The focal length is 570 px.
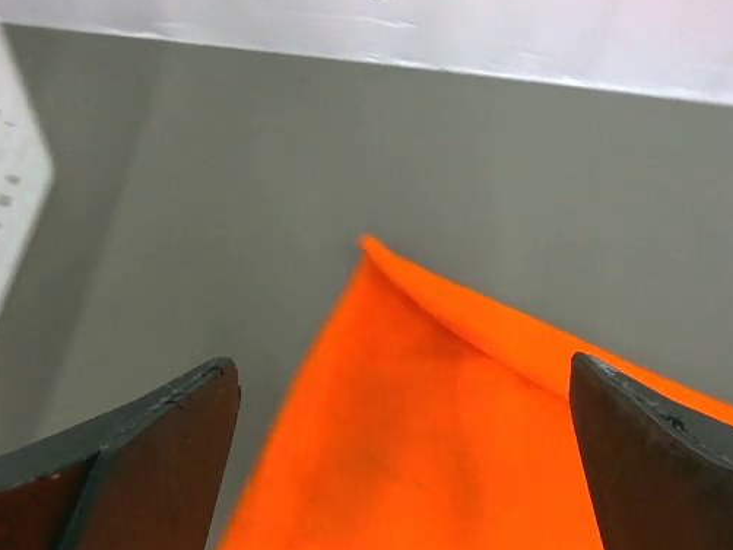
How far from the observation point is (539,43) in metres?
0.249

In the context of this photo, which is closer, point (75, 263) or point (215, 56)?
point (75, 263)

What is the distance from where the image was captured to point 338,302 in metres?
0.225

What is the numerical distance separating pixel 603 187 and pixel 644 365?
0.079 m

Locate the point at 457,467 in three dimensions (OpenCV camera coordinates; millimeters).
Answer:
(32, 68, 197)

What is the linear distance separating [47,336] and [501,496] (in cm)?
18.0

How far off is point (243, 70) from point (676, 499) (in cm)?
25.1

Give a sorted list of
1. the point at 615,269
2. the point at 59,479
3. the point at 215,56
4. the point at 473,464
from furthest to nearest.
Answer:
1. the point at 215,56
2. the point at 615,269
3. the point at 473,464
4. the point at 59,479

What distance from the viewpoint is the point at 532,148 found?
25.1 centimetres

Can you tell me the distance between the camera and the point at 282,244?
23.6 centimetres

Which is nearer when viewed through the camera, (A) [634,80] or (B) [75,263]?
(B) [75,263]

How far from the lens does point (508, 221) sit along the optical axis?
23.7cm

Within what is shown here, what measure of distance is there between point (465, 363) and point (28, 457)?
0.154m

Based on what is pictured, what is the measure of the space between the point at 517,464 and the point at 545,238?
92 mm

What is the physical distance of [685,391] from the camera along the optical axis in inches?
8.07

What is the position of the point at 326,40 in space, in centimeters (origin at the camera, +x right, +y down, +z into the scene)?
(-1.8, -10.8, 26.7)

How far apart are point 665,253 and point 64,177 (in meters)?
0.255

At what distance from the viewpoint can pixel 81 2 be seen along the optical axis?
0.888 feet

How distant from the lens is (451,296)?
8.71 inches

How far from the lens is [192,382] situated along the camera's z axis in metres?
0.124

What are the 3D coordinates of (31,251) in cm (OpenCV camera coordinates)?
(-13.5, -0.9, 23.7)

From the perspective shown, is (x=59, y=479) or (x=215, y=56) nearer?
(x=59, y=479)

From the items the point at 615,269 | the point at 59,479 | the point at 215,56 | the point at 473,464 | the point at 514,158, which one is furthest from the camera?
the point at 215,56
